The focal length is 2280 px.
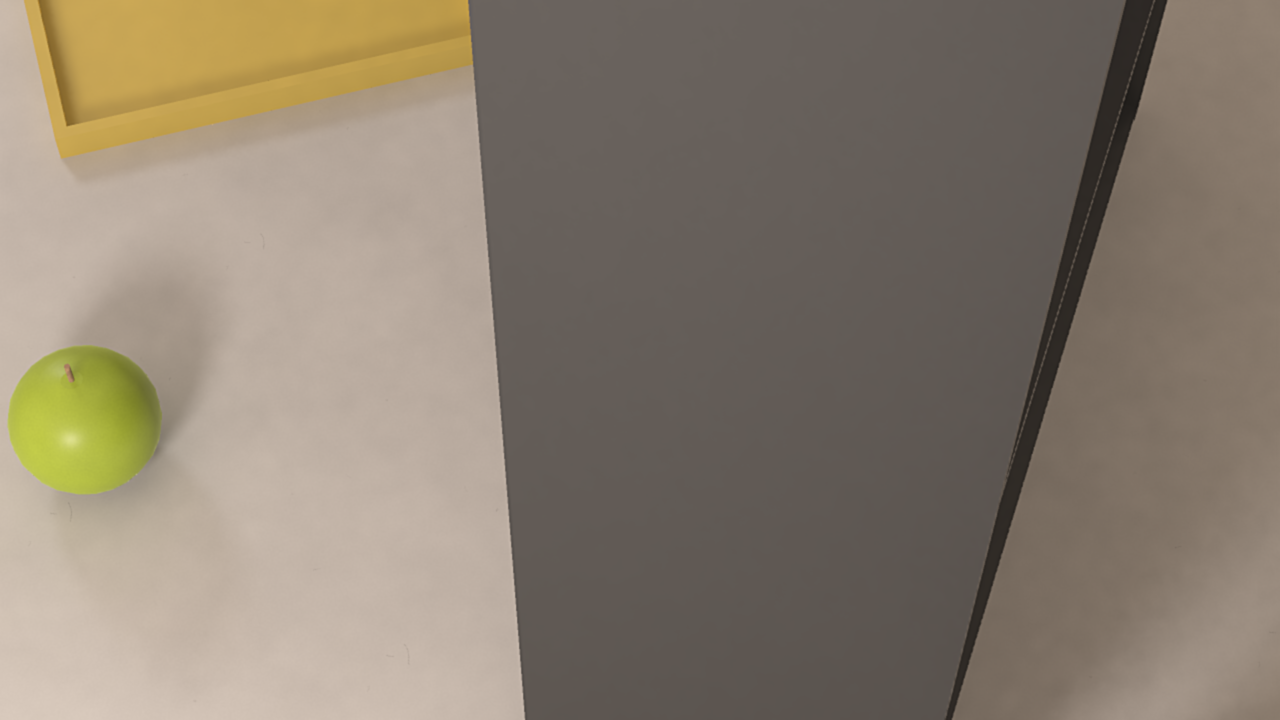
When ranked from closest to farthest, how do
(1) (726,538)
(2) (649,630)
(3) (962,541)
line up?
(3) (962,541), (1) (726,538), (2) (649,630)

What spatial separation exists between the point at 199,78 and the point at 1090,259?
1.464ft

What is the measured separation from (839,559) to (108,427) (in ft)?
1.251

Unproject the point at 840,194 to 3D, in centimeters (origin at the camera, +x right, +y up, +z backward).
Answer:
(5.0, 4.1, -57.3)

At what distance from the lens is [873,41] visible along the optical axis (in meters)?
0.526

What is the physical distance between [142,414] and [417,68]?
0.848 feet

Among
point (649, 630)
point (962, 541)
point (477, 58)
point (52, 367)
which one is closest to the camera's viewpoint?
point (477, 58)

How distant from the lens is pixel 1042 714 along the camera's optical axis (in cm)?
94.2

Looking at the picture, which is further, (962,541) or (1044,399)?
(1044,399)

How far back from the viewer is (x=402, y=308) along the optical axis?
1.061m

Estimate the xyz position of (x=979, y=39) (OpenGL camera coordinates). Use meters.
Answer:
(0.076, 0.072, -0.514)

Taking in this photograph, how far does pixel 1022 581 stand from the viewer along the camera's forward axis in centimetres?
97.8

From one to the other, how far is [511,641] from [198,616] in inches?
5.24

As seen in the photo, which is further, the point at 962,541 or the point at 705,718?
the point at 705,718

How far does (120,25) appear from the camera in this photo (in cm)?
116.1

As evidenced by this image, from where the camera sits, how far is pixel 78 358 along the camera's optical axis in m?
0.972

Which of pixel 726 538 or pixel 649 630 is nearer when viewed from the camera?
pixel 726 538

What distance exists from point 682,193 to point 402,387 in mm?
460

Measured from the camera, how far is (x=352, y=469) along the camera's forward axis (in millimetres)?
1010

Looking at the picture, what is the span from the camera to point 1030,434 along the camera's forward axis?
3.315 ft

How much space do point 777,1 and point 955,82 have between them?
4.5 centimetres

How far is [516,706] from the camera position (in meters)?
0.942

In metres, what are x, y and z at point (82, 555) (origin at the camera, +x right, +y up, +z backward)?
(-0.240, -0.084, -0.983)
